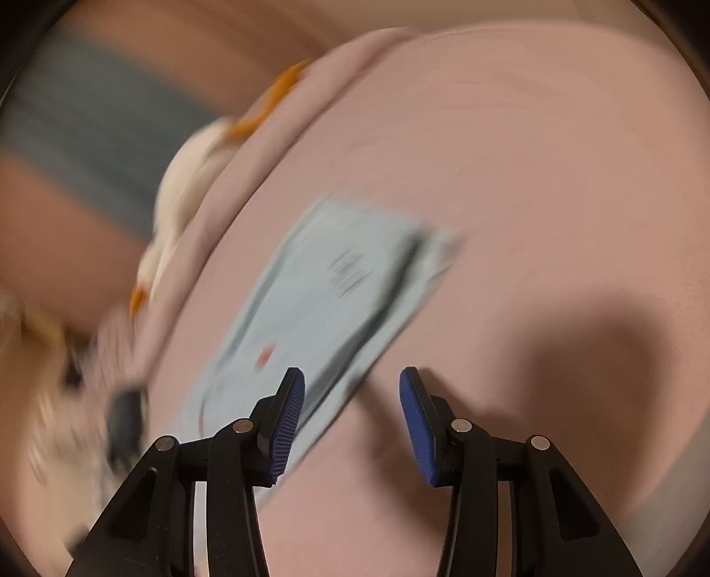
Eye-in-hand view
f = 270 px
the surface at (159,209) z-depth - 63.3 cm
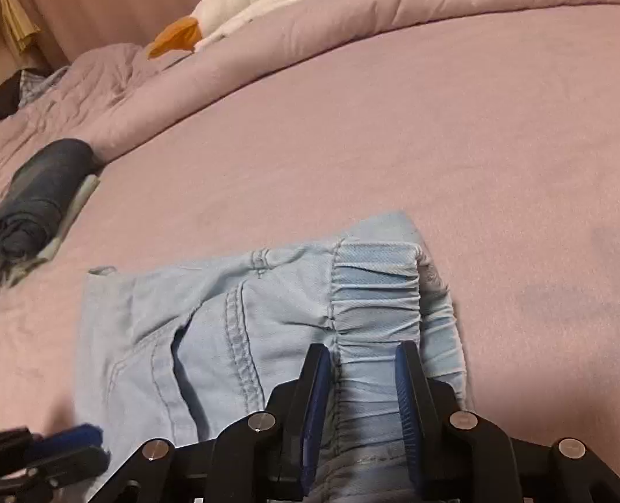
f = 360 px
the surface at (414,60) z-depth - 30.9 cm
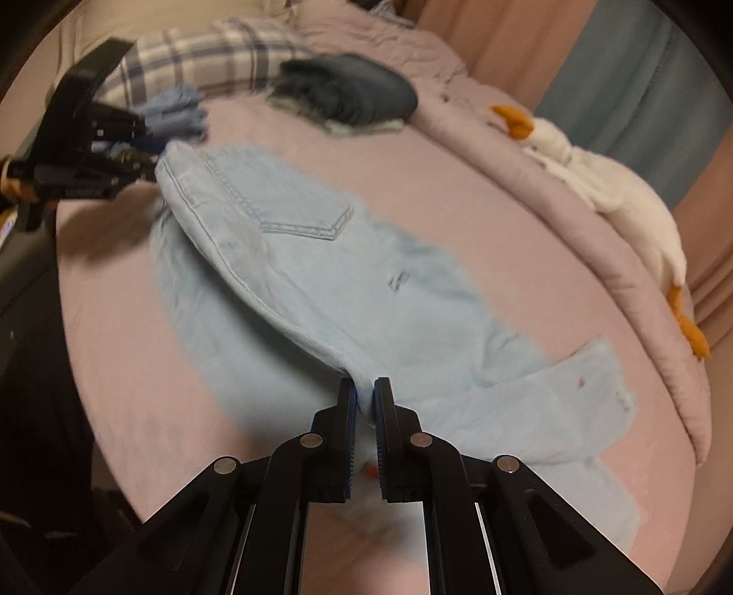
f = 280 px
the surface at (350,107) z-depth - 37.1 cm
